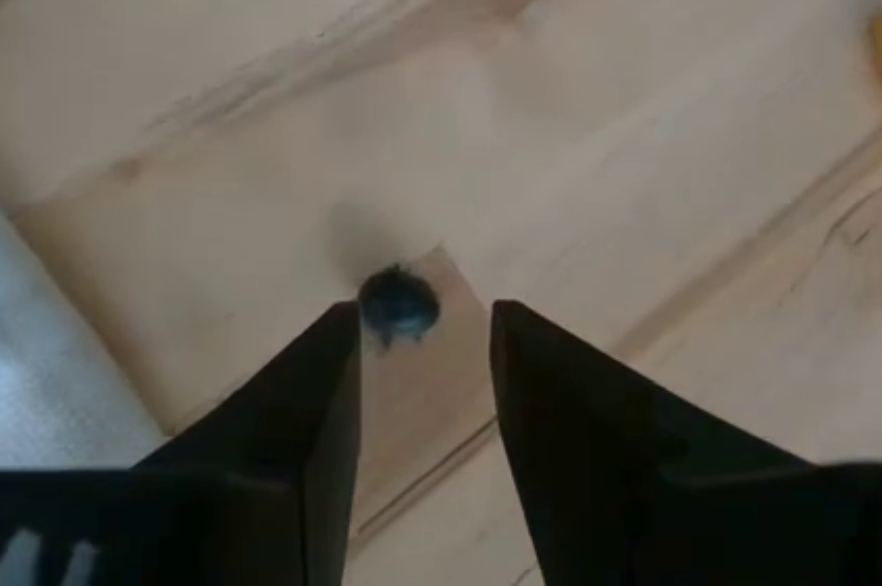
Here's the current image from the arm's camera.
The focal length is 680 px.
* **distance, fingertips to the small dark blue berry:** 2 centimeters
